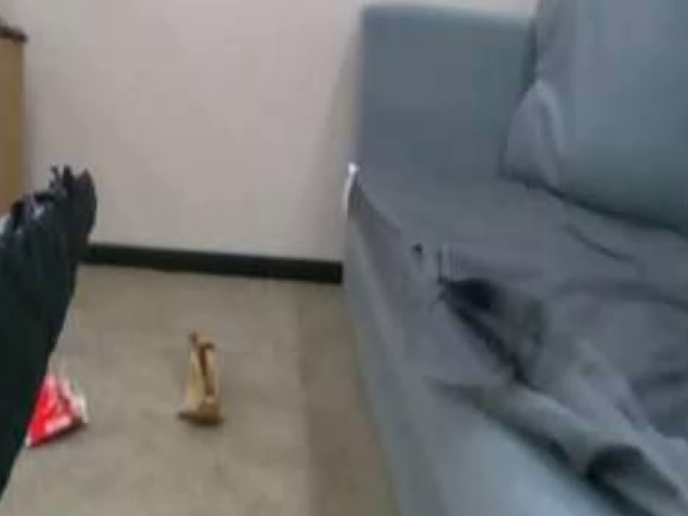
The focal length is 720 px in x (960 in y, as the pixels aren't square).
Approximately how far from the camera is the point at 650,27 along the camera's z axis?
1.39 m

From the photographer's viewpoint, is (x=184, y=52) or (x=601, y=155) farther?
(x=184, y=52)

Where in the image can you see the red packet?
(54, 408)

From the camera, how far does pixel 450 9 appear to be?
69.78 inches

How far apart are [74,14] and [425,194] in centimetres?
99.8

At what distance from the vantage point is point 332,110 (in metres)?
1.92

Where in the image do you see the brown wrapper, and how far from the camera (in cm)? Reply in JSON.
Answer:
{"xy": [200, 382], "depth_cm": 132.9}

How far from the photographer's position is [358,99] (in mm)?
1795

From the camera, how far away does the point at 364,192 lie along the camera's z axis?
1.39m

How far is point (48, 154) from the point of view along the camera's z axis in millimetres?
1844

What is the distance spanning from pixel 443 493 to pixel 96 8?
146.6cm

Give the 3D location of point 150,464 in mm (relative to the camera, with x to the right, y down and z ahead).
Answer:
(-312, 248, 1173)

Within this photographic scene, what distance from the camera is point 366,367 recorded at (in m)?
1.40

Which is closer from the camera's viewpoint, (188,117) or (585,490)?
(585,490)

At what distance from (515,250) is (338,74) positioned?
3.056 ft

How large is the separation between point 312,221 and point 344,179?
12.0cm

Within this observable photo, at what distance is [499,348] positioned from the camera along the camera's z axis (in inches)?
28.42

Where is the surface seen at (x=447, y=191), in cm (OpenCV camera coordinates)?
(21.4, -10.6, 149.7)

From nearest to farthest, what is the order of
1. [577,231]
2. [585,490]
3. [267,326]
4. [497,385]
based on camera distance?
[585,490] < [497,385] < [577,231] < [267,326]
